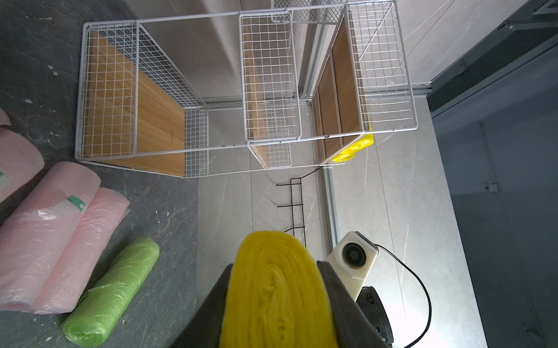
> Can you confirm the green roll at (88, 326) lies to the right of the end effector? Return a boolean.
false
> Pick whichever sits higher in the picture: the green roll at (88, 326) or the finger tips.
The finger tips are higher in the picture.
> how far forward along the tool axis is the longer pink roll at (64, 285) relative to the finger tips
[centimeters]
I'd say 7.0 centimeters.
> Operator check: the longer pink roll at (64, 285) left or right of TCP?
Left, that's it.
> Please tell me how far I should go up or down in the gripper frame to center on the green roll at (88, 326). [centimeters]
Shift 18.0 centimeters down.
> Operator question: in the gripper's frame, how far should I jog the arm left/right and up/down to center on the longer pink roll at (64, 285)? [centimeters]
Shift 22.8 centimeters left and 11.3 centimeters down.
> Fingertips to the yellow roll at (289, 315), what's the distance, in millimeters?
The yellow roll at (289, 315) is 30 millimeters away.
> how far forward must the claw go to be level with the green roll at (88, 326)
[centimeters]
About 6.6 centimeters.
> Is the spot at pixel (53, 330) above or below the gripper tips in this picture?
The spot at pixel (53, 330) appears below the gripper tips in the picture.
